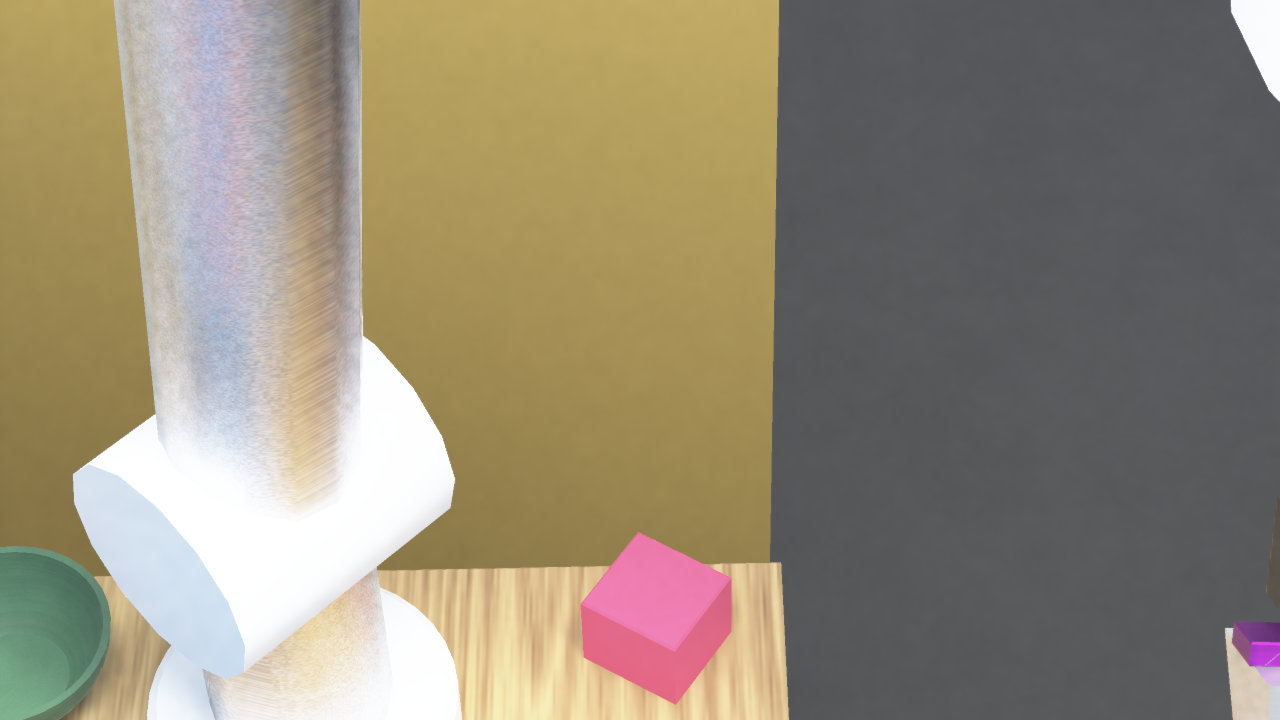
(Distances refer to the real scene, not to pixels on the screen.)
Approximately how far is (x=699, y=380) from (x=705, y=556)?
0.499ft

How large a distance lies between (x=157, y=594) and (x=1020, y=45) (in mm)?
1751

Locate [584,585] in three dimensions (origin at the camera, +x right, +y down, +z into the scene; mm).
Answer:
(-22, 91, 1227)

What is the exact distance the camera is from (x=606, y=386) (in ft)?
5.259

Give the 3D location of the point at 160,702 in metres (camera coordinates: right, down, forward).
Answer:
(-0.182, 0.130, 1.151)

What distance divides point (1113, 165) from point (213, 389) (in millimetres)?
1728

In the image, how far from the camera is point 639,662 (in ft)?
3.871

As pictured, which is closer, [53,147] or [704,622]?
[704,622]

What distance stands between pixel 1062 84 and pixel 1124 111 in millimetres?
61

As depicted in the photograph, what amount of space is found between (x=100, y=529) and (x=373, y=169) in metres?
0.454

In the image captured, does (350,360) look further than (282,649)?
No

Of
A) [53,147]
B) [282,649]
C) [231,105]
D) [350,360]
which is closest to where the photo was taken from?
[231,105]

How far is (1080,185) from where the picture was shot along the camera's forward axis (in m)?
2.573

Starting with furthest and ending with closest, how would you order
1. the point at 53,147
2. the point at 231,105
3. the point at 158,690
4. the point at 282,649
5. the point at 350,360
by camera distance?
1. the point at 53,147
2. the point at 158,690
3. the point at 282,649
4. the point at 350,360
5. the point at 231,105

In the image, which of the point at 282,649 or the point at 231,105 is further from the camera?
the point at 282,649

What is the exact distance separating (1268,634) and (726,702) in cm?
50.7

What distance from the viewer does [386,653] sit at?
1.135 m

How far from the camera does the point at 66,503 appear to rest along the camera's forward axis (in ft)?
5.490

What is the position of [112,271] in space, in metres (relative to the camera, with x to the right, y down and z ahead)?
(-0.266, -0.045, 1.533)

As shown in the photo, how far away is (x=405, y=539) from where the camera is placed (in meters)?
1.065

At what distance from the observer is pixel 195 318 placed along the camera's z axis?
3.042ft

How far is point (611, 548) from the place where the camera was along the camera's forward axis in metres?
1.708

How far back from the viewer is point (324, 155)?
0.877 metres
